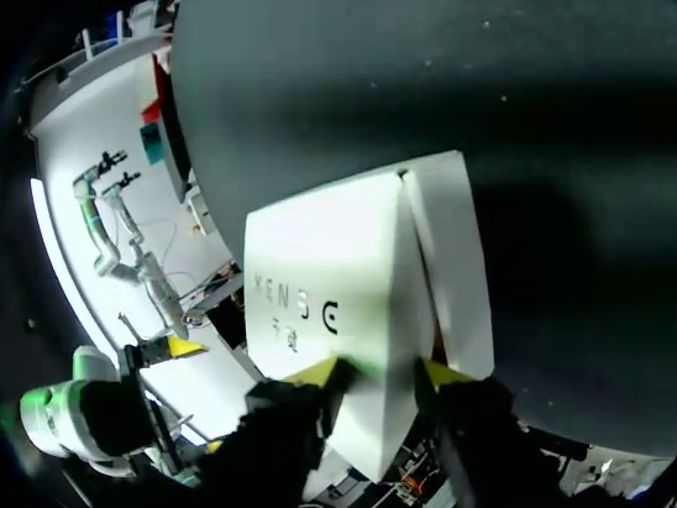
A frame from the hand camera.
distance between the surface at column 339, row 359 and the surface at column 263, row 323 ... 11 cm
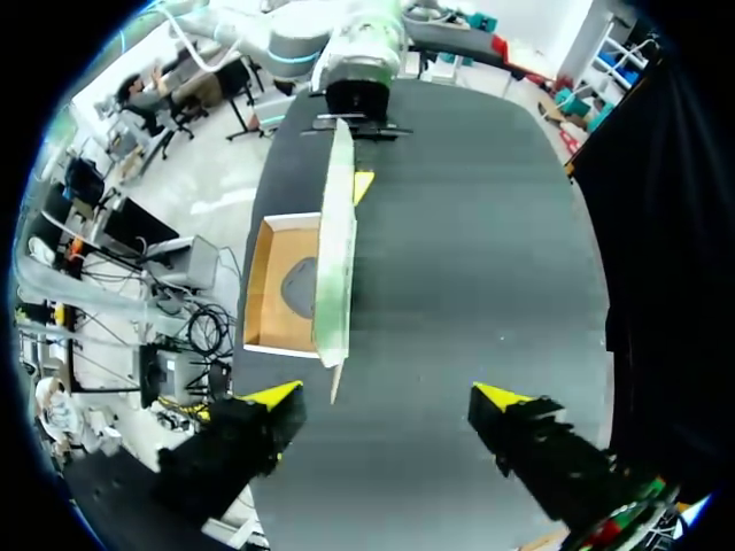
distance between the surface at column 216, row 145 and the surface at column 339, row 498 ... 238 cm
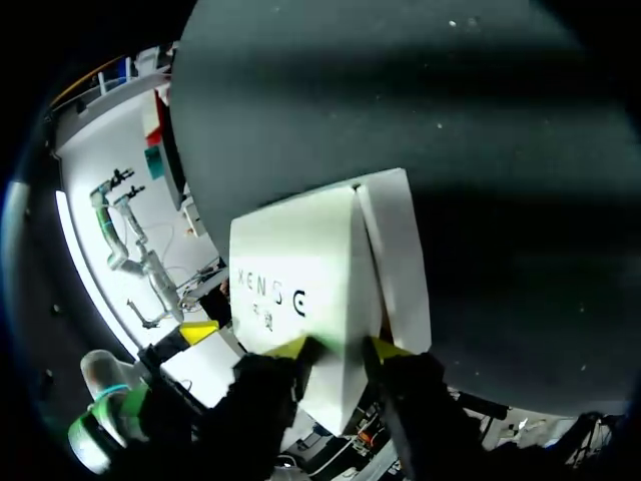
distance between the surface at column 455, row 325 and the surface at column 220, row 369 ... 363 cm
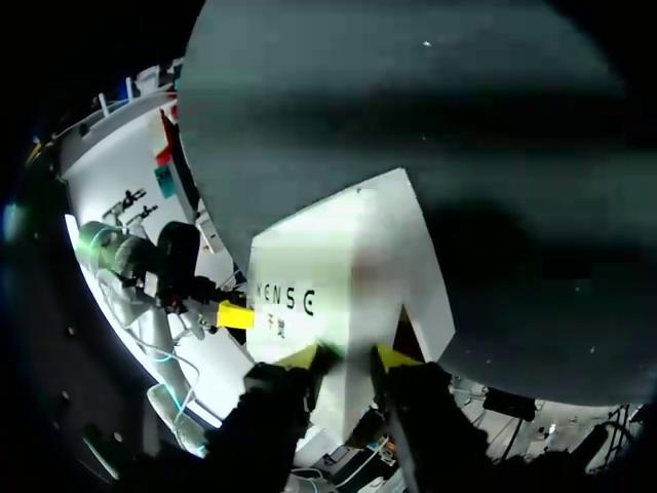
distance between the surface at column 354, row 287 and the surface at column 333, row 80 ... 14 cm
